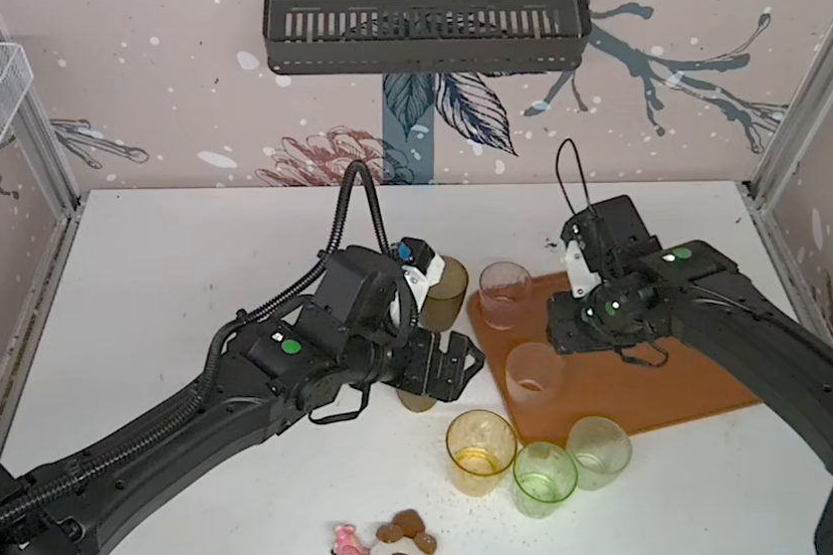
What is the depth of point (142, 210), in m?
1.232
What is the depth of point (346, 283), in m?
0.610
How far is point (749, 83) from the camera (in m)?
1.106
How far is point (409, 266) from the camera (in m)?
0.714
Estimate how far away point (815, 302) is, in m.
1.137
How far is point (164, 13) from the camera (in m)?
1.021
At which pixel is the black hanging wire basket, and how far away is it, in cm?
(530, 16), 95.4 cm
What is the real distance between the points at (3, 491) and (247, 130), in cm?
82.9
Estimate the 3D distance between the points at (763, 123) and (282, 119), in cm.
77.0
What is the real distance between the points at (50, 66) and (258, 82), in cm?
30.2
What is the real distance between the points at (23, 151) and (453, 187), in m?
0.697
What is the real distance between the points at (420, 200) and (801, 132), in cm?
61.2
